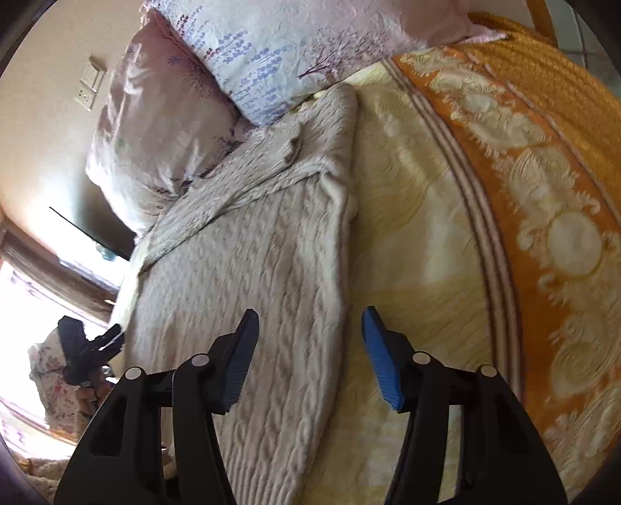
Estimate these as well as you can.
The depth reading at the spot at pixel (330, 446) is 93 mm.
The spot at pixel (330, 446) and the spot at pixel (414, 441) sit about 76 mm from each other.
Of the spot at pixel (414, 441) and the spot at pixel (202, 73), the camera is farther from the spot at pixel (202, 73).
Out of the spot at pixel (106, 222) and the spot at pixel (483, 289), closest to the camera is the spot at pixel (483, 289).
